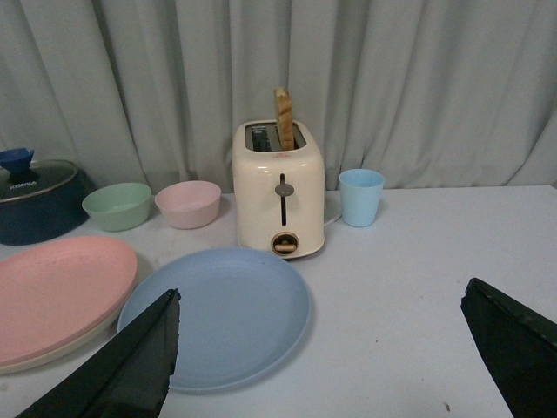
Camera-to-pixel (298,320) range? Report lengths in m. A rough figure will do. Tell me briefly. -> Depth: 0.41 m.
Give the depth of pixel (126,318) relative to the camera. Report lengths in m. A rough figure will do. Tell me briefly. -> Roughly 0.41 m from the viewpoint.
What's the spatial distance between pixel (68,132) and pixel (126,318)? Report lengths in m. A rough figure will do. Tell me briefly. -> 0.42 m or so.
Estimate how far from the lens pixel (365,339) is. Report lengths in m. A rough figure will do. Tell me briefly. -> I'd estimate 0.41 m.
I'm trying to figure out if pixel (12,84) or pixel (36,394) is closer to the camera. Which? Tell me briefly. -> Pixel (36,394), it seems.
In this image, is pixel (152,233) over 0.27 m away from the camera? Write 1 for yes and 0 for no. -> 1
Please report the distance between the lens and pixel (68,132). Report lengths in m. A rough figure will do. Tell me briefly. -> It's roughly 0.64 m from the lens.
